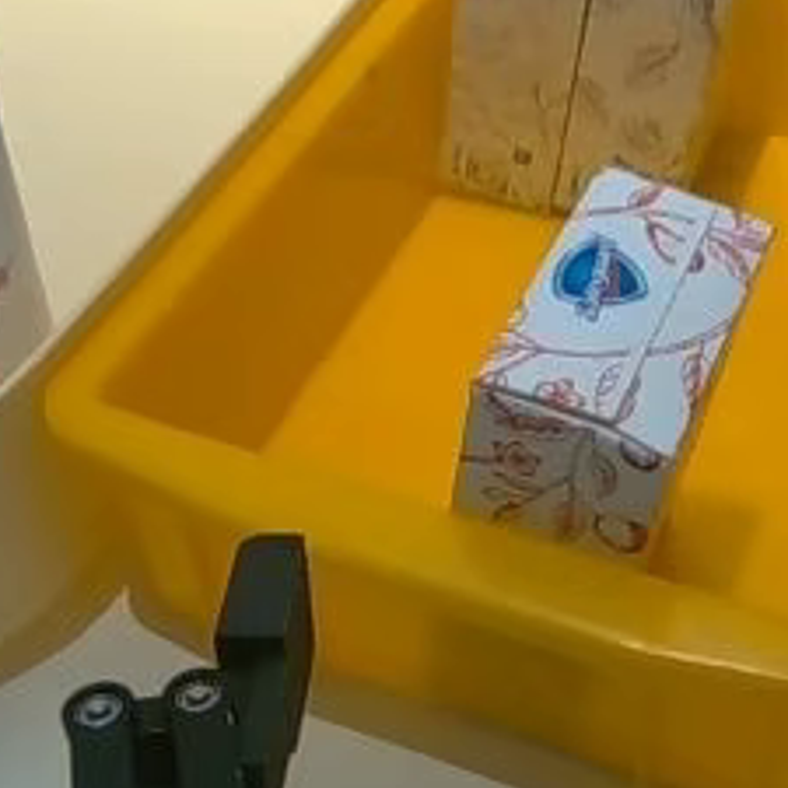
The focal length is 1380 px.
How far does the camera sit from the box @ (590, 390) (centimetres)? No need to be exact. Roughly 22 centimetres from the viewpoint.
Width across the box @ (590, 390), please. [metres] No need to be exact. 0.03 metres or so.
